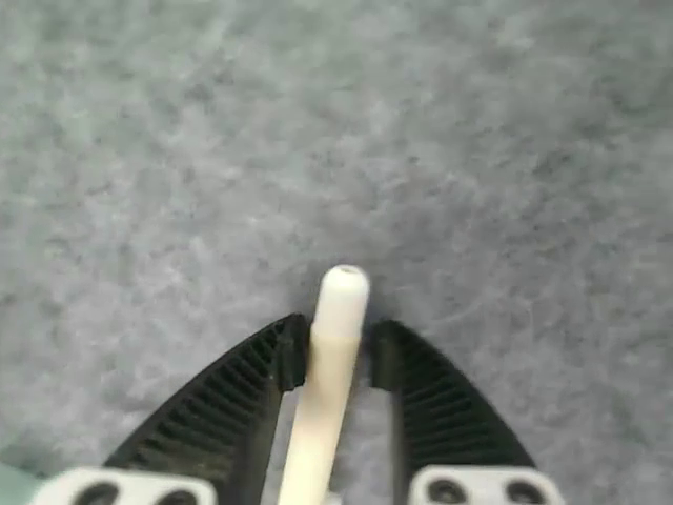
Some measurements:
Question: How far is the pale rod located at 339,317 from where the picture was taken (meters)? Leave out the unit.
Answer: 0.111

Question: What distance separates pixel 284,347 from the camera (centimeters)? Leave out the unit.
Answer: 10.5

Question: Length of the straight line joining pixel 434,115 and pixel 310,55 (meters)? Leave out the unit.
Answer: 0.031

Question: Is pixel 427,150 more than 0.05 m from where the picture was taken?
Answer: Yes

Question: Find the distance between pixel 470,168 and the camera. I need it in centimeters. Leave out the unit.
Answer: 11.4

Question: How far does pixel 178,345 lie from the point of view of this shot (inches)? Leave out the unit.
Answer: 4.7

